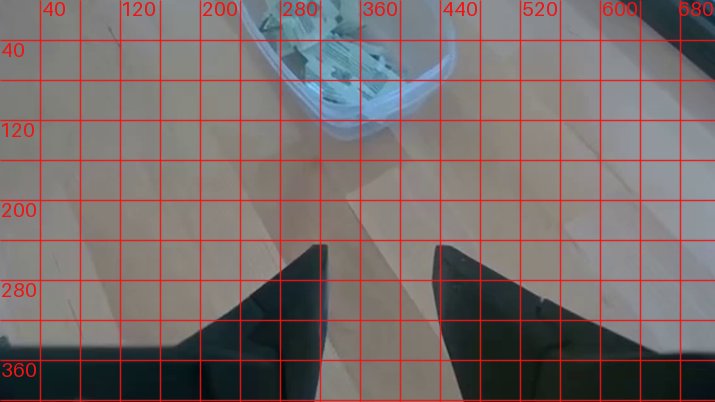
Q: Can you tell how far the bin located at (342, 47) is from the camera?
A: Approximately 258 millimetres
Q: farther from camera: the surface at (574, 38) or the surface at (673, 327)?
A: The surface at (574, 38)
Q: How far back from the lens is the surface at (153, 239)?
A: Approximately 228 millimetres
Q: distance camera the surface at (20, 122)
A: Approximately 256 millimetres
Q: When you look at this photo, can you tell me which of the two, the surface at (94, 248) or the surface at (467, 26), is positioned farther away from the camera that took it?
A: The surface at (467, 26)
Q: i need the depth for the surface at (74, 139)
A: Approximately 252 millimetres
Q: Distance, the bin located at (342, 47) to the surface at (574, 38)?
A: Approximately 158 millimetres
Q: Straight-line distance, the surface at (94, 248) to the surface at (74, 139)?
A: Approximately 77 millimetres
